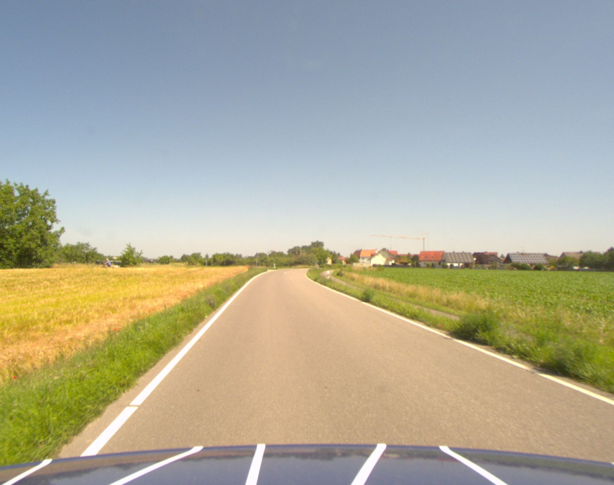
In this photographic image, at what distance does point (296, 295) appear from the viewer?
57.8ft

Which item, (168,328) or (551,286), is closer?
(168,328)

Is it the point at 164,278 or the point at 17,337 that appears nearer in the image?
the point at 17,337

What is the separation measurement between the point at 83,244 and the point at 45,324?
6581cm

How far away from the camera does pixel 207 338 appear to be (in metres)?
7.62

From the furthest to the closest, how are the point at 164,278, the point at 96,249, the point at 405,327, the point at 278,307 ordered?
the point at 96,249 > the point at 164,278 > the point at 278,307 > the point at 405,327

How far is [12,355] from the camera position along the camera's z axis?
5486mm

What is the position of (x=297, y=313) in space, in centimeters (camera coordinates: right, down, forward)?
(-39, 234, 1148)

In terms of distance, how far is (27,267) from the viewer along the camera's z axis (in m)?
36.3

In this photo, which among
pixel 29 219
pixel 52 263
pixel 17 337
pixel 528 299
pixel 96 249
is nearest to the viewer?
pixel 17 337

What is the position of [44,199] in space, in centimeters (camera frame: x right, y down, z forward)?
(-3133, -514, 3880)

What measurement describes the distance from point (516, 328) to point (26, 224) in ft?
146

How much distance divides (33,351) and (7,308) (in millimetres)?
9628

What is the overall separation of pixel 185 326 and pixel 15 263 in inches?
1607

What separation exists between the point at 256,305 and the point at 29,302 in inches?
425

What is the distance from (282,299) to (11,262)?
3733cm

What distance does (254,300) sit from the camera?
1525cm

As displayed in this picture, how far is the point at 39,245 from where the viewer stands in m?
36.6

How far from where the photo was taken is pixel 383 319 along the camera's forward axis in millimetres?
11090

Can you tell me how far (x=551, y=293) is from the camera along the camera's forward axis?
31313 mm

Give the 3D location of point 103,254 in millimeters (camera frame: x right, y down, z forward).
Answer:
(-39752, 2437, 64205)

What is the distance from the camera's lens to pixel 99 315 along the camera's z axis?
34.7ft

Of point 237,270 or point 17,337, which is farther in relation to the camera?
point 237,270
